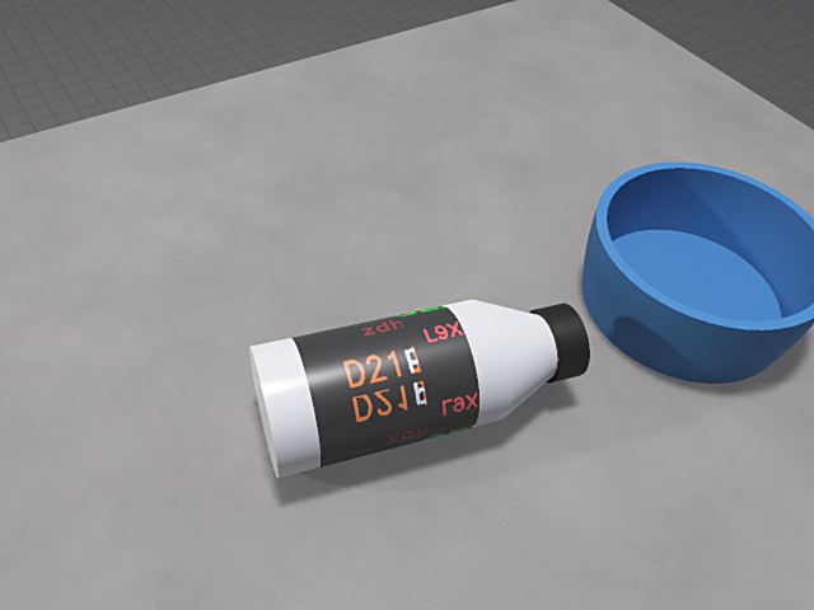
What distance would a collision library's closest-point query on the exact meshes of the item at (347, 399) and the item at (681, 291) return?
Approximately 1 inch.

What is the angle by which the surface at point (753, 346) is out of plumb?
Approximately 3 degrees.

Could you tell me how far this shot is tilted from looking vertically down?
Approximately 41 degrees.

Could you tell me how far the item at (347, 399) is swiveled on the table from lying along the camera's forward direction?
Approximately 66 degrees.

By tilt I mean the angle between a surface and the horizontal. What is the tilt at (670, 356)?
Approximately 83 degrees.

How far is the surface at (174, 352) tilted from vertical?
Approximately 90 degrees.

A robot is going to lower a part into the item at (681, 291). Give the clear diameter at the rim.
Approximately 4 inches.

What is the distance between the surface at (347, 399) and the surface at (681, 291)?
Approximately 7 inches.

